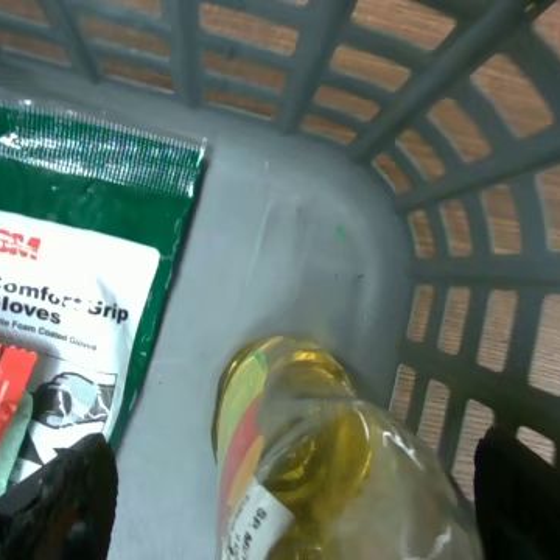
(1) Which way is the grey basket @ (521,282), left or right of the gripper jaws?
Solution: Right
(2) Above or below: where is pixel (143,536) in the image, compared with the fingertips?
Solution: Below
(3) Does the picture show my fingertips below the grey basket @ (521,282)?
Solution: Yes
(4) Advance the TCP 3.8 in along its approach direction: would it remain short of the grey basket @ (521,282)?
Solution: No
